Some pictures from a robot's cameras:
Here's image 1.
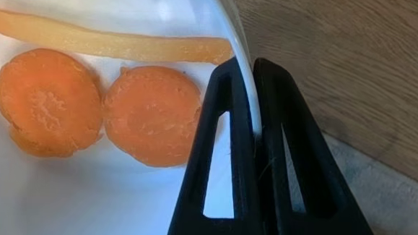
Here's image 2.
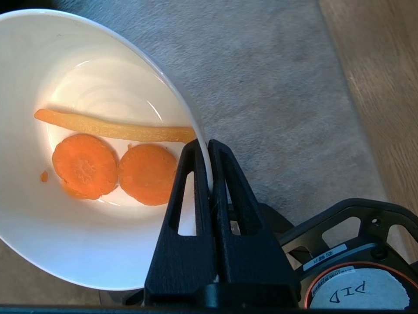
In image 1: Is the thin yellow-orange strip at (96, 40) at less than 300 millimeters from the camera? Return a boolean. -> True
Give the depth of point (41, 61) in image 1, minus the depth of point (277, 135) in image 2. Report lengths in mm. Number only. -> -608
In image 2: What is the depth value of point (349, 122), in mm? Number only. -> 706
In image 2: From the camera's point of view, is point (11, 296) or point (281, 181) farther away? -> point (11, 296)
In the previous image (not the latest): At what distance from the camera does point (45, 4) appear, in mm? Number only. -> 141
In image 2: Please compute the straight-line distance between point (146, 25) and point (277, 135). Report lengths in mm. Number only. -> 443
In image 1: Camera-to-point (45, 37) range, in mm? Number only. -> 141
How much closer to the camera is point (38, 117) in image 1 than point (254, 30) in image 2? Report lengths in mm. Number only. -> 523
